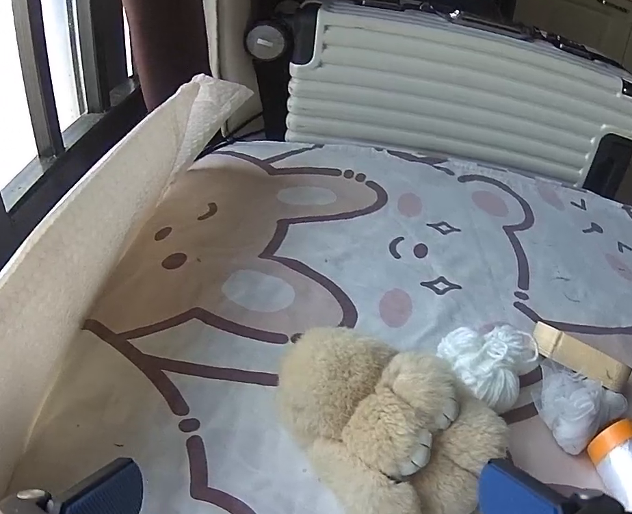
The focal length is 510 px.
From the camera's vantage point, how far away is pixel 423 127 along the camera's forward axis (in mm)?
643

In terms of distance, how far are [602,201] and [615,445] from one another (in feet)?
1.413

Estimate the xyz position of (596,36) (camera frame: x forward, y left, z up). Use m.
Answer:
(1.238, -0.806, 0.682)

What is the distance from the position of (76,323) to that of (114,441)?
0.307ft

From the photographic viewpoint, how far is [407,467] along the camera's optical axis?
262mm

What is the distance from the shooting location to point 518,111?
608 millimetres

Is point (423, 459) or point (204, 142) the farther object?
point (204, 142)

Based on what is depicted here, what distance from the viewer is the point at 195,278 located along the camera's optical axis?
1.491 feet

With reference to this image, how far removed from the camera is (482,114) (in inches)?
24.41

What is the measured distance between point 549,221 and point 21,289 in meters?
0.560

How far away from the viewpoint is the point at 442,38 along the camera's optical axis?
0.567 m

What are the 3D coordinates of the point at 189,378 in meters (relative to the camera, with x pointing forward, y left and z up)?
(0.365, 0.095, -0.089)

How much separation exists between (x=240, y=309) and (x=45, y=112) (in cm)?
31.8

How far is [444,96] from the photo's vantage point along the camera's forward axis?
0.612 meters

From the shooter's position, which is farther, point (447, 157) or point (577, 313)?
point (447, 157)

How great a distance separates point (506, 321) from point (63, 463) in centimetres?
38.0

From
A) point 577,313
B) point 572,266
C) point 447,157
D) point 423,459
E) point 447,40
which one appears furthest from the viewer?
point 447,157

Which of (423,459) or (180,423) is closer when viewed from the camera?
(423,459)

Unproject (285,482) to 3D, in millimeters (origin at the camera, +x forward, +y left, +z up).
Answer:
(301, 19, -142)

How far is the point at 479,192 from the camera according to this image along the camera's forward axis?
1.984ft

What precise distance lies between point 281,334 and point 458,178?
34.1 cm

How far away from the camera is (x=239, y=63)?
610 millimetres

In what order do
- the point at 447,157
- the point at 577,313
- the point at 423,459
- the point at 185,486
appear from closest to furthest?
the point at 423,459 < the point at 185,486 < the point at 577,313 < the point at 447,157
